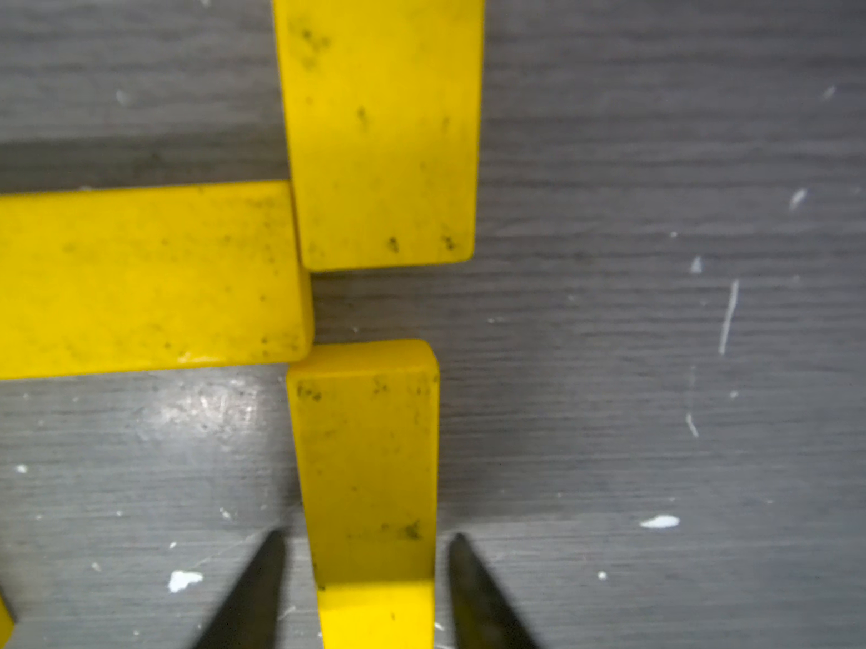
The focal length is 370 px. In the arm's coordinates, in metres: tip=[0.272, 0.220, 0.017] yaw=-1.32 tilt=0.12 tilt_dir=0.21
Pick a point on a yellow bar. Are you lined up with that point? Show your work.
Yellow bar: pixel (147, 279)
Going straight down, the gripper lands at: (386, 548)
Error right in the picture ≈ -0.040 m
Error up in the picture ≈ 0.067 m
Picture right, in the arm's axes = (cos(yaw), sin(yaw)) = (cos(-1.32), sin(-1.32)) = (0.248, -0.969)
Picture up, in the arm's axes = (-sin(yaw), cos(yaw)) = (0.969, 0.248)
Move = error right × picture right + error up × picture up = -0.040 × (0.248, -0.969) + 0.067 × (0.969, 0.248) = (0.055, 0.055) m
Goal = tip + move = (0.272, 0.220) + (0.055, 0.055) = (0.327, 0.275) m
Distance to move = √(0.055² + 0.055²) = 0.078 m
Lined up (within 0.02 m)? 0.078 ≥ 0.02, so no
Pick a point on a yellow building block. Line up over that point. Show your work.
Yellow building block: pixel (381, 65)
Going straight down, the gripper lands at: (386, 548)
Error right in the picture ≈ -0.002 m
Error up in the picture ≈ 0.094 m
Picture right, in the arm's axes = (cos(yaw), sin(yaw)) = (cos(-1.32), sin(-1.32)) = (0.248, -0.969)
Picture up, in the arm's axes = (-sin(yaw), cos(yaw)) = (0.969, 0.248)
Move = error right × picture right + error up × picture up = -0.002 × (0.248, -0.969) + 0.094 × (0.969, 0.248) = (0.091, 0.025) m
Goal = tip + move = (0.272, 0.220) + (0.091, 0.025) = (0.363, 0.245) m
Distance to move = √(0.091² + 0.025²) = 0.094 m
Lined up to begin with (within 0.02 m)? 0.094 ≥ 0.02, so no
